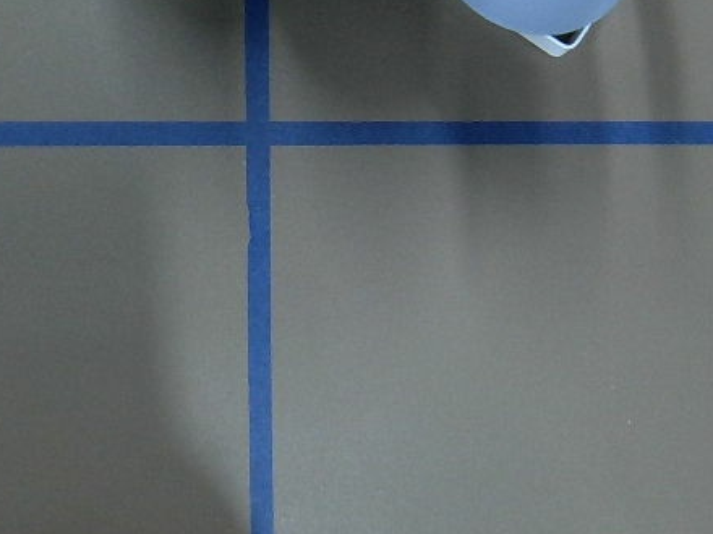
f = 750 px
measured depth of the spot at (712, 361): 34 cm
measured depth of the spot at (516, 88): 32 cm
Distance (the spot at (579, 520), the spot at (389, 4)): 24 cm
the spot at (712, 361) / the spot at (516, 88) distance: 15 cm
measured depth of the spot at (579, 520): 34 cm
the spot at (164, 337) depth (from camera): 32 cm
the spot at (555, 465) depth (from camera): 33 cm
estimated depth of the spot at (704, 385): 34 cm
